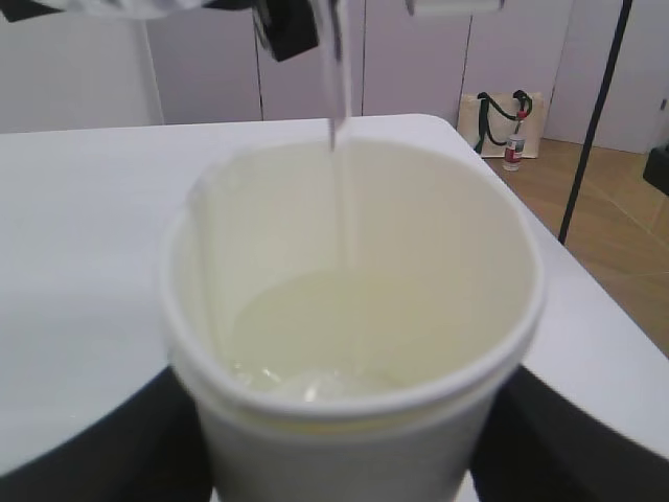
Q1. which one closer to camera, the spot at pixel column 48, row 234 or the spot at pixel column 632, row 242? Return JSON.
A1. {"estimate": "spot at pixel column 48, row 234"}

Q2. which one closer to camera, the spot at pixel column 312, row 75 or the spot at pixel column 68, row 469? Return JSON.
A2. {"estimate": "spot at pixel column 68, row 469"}

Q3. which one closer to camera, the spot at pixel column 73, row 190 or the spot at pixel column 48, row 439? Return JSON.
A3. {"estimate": "spot at pixel column 48, row 439"}

